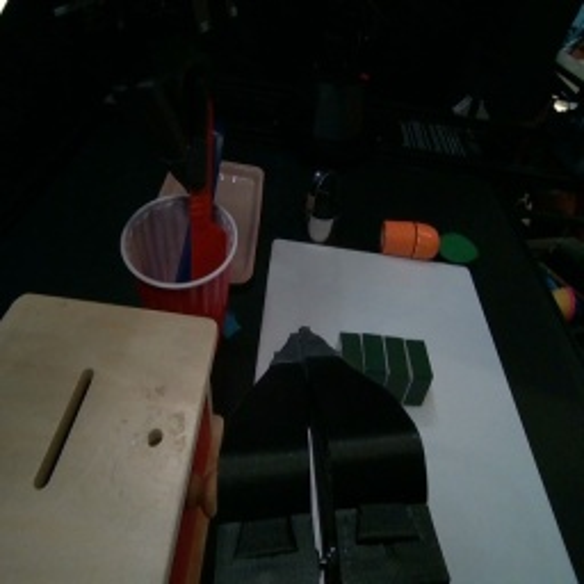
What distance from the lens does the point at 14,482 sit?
0.186 m

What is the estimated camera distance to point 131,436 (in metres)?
0.205

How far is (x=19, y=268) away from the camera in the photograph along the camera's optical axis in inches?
16.63

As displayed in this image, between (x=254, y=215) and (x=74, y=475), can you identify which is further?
(x=254, y=215)

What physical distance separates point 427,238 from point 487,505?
10.11 inches

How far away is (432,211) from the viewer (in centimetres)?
56.2

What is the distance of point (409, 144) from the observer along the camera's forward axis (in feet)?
2.211

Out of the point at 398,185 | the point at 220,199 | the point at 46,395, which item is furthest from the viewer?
the point at 398,185

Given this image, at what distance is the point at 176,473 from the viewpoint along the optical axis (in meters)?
0.196

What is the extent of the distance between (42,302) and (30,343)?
31 mm

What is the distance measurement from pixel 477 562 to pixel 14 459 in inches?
13.05

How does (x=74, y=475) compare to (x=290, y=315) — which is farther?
(x=290, y=315)

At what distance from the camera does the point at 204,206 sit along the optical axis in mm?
301

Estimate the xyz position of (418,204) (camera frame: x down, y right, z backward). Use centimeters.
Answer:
(-11.5, 20.5, -57.0)

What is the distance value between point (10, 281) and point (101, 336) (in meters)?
0.259

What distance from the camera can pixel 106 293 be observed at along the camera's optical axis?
412 millimetres

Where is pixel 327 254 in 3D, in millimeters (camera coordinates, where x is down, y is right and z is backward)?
(-45, 48, -482)

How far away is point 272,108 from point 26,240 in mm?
469

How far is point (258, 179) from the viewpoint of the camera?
0.560 metres

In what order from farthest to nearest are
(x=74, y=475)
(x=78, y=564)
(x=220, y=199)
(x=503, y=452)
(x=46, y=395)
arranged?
1. (x=220, y=199)
2. (x=503, y=452)
3. (x=46, y=395)
4. (x=74, y=475)
5. (x=78, y=564)

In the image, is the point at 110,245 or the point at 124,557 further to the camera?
the point at 110,245

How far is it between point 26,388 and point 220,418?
0.155 meters

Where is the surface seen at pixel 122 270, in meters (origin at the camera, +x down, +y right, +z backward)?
(-0.026, -0.212, -0.436)
